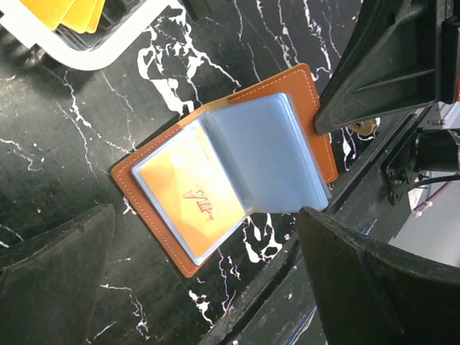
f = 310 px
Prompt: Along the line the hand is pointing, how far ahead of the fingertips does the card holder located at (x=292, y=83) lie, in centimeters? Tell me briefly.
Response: 10 cm forward.

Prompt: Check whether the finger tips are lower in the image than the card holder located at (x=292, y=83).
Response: Yes.

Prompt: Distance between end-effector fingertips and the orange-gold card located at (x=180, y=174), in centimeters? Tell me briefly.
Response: I estimate 7 cm.

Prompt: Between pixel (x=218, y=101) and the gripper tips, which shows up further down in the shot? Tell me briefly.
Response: The gripper tips are further down in the shot.

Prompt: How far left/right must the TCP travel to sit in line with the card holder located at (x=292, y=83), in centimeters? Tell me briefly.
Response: Should be 6 cm to the right.

